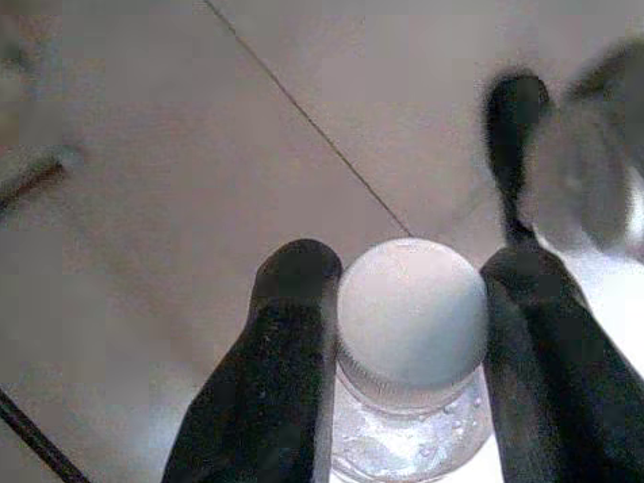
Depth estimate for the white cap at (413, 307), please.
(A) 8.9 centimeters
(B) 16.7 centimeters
A
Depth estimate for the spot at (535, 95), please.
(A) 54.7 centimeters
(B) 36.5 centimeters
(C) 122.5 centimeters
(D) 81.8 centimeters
A
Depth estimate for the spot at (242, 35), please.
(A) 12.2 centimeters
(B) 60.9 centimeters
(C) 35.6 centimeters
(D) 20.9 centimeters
B
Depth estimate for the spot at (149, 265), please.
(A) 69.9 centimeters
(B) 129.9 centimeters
A
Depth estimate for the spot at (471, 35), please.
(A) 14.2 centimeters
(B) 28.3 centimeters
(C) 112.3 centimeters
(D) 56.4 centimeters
D
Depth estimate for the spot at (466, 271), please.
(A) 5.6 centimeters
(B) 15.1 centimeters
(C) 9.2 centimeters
C
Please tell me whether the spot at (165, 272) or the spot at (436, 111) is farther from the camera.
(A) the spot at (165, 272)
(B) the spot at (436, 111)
A
